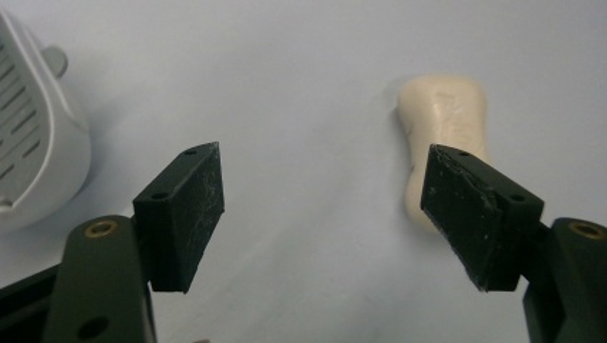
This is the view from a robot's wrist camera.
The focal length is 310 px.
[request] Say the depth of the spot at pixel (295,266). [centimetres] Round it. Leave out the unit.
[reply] 17
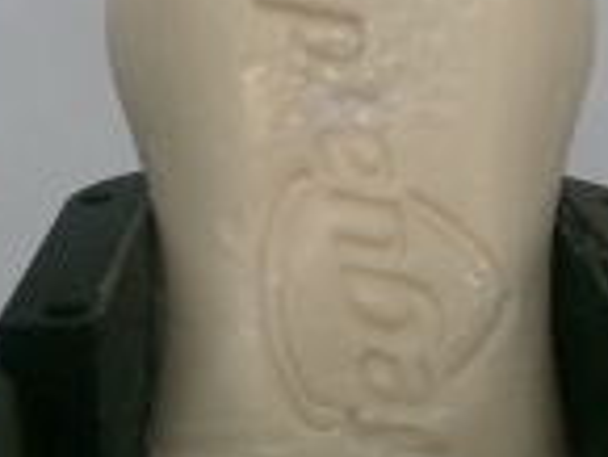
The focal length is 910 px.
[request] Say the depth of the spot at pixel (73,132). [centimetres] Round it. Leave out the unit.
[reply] 22
